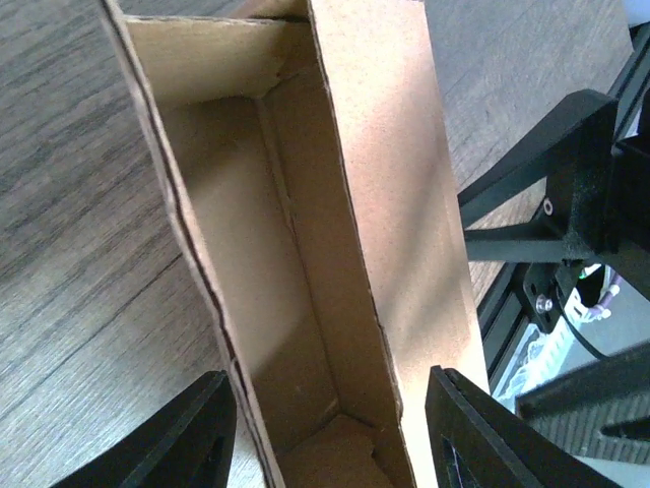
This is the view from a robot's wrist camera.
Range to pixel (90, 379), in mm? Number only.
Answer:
152
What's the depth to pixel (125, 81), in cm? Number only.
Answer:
15.6
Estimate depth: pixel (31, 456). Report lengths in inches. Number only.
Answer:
5.6
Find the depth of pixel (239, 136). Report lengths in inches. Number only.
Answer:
6.8
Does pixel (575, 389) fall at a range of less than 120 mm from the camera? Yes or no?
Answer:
Yes.
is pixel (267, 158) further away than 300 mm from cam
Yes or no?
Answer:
No.
